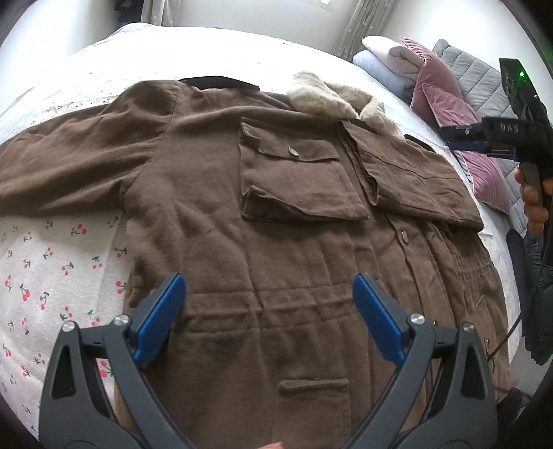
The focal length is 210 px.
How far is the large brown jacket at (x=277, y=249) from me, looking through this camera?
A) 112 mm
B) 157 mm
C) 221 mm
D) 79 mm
B
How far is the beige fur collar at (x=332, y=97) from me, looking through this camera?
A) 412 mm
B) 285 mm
B
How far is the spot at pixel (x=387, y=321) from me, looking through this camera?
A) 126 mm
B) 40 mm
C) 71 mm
C
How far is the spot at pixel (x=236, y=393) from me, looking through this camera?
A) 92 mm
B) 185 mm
A
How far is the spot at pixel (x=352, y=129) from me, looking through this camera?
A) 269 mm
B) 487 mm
A
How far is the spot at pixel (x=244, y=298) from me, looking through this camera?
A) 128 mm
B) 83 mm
A
